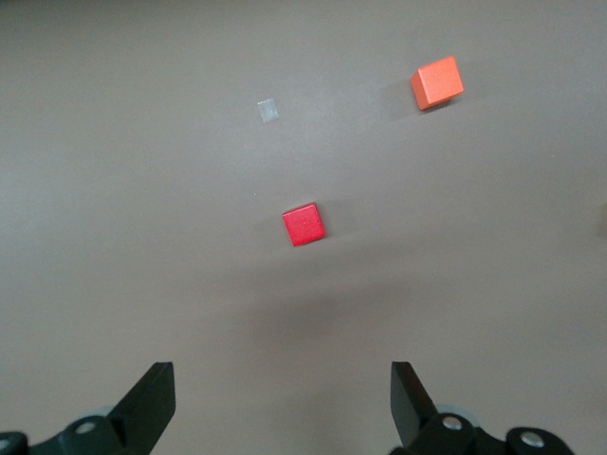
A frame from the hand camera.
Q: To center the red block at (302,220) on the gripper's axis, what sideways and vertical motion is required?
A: Right by 0.003 m, up by 0.046 m
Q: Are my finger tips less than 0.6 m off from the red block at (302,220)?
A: Yes
